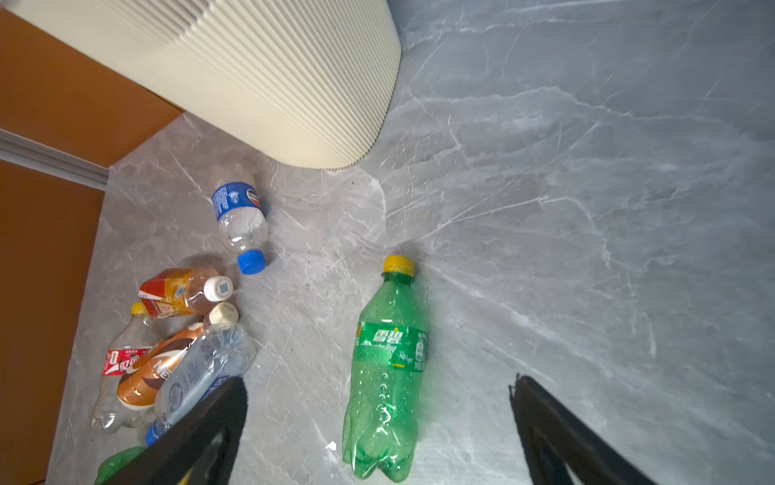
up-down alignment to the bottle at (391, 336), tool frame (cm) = 7.7 down
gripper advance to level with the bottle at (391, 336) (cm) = 9.8
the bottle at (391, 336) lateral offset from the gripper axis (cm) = 1.3 to the right
